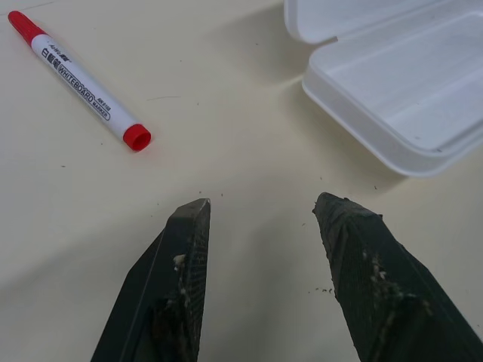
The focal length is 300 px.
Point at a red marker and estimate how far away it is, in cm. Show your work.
Position in the image: (115, 116)
Endpoints: (70, 87), (86, 71)
Size in pixels = √((86 - 70)² + (87 - 71)²) = 23 px
True size ≈ 1.2 cm
Distance from the camera = focal length × true size / size in pixels = 300 × 1.2 / 23 = 15.7 cm
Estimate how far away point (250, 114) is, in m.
0.173
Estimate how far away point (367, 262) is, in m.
0.066
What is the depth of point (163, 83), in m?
0.180
